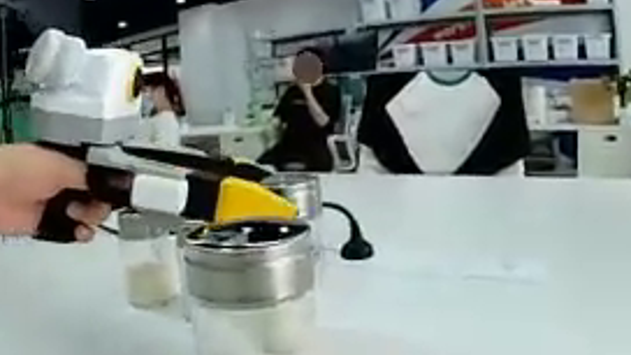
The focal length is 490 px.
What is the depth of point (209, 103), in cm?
583.6
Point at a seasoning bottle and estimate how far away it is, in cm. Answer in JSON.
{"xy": [247, 270], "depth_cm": 18.0}
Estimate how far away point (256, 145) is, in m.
3.76
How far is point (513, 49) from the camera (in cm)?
428.0
